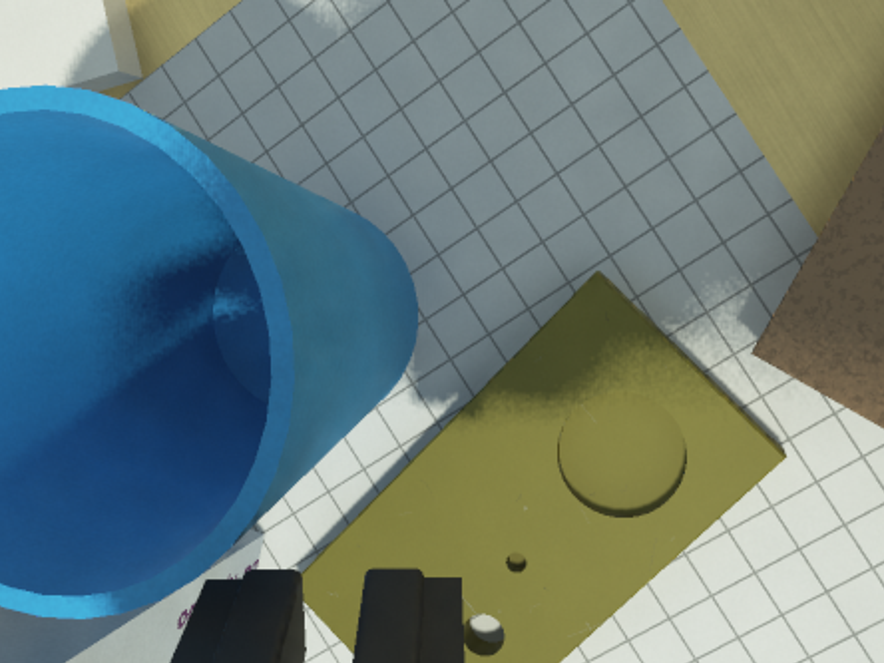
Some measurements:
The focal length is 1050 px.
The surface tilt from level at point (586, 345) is 0°.
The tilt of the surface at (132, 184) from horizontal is 84°.
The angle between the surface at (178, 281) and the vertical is 6°.
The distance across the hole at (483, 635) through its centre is 1 centimeter.
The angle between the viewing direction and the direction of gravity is 15°.
